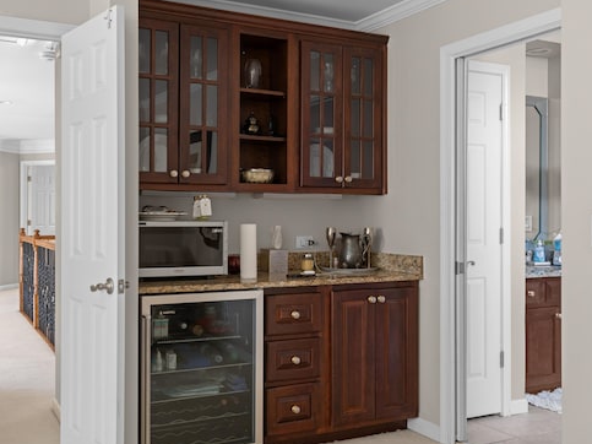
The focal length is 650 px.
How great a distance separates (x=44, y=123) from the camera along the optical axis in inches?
357

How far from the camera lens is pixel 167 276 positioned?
3.41 metres

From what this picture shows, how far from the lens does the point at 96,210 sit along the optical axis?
114 inches

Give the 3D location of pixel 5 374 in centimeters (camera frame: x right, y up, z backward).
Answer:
(-237, -124, -521)

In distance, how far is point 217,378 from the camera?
11.1ft

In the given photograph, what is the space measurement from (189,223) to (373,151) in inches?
54.3

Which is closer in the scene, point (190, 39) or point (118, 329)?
point (118, 329)

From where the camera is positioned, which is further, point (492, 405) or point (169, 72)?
point (492, 405)

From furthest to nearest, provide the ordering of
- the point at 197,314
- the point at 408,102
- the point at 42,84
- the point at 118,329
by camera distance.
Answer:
the point at 42,84 → the point at 408,102 → the point at 197,314 → the point at 118,329

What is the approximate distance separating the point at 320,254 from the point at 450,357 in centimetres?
107

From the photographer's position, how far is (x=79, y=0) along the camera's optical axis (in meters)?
3.33

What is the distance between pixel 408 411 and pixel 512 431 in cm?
65

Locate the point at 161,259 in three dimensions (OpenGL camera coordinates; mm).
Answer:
(-707, -196, -3373)

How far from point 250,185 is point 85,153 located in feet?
3.47

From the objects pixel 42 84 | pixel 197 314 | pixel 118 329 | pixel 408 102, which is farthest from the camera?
pixel 42 84

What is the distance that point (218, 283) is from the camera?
3346 mm

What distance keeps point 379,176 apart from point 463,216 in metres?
0.65

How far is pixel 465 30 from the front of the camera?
3663 millimetres

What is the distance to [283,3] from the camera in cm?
402

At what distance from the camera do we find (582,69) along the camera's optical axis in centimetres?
218

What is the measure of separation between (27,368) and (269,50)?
342cm

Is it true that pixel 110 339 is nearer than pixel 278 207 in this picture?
Yes

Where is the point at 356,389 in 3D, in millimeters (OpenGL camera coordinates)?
(343, -960, -3743)
